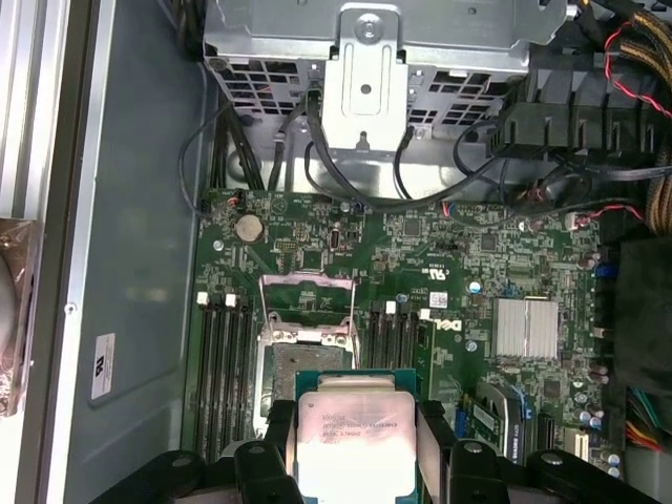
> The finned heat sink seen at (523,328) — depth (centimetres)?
Roughly 30.0 cm from the viewpoint.
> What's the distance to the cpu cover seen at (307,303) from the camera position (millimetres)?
Estimated at 313 mm.
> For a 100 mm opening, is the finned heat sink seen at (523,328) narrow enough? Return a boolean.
True
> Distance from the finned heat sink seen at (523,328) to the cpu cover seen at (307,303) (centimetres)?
15.8 cm or so.
